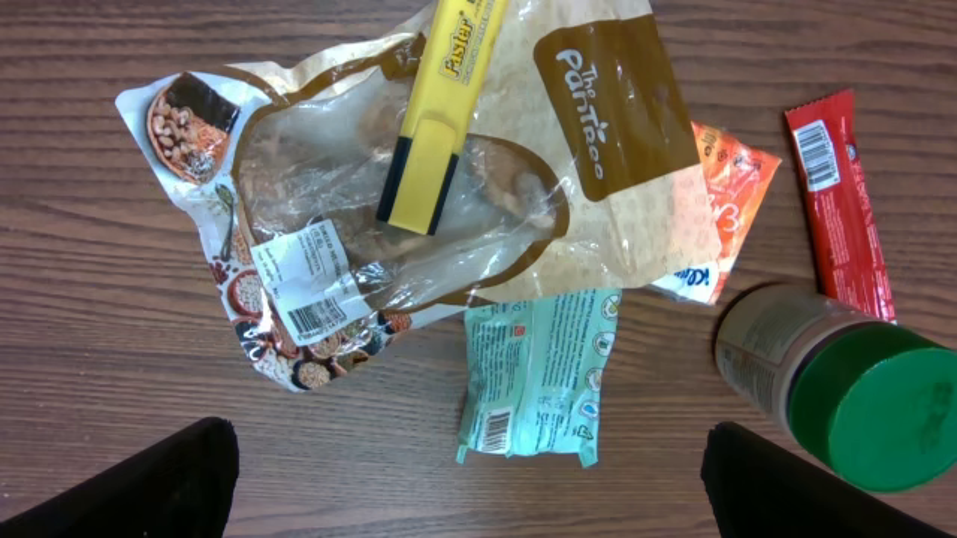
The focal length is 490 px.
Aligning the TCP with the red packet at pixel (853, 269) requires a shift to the right.
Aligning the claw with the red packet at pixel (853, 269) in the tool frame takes 19.5 cm to the right and 3.3 cm down.
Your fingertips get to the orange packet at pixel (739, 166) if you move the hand 11.8 cm to the right, 2.2 cm up and 14.5 cm forward.
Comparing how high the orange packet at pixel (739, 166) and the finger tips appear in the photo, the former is higher.
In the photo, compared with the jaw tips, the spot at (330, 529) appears lower.
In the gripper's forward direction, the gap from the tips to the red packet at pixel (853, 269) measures 15.5 cm.
